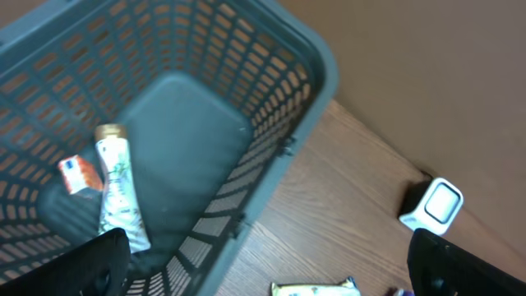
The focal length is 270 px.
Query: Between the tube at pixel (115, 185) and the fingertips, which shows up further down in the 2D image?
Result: the fingertips
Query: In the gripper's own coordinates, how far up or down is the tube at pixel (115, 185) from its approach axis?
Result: 16.4 cm down
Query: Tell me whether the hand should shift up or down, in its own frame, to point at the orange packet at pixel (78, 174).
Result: down
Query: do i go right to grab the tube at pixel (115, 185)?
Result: no
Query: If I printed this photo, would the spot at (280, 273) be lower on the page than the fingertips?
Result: yes
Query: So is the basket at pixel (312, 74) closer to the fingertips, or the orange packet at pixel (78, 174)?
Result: the basket
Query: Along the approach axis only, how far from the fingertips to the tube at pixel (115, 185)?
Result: 27.9 cm
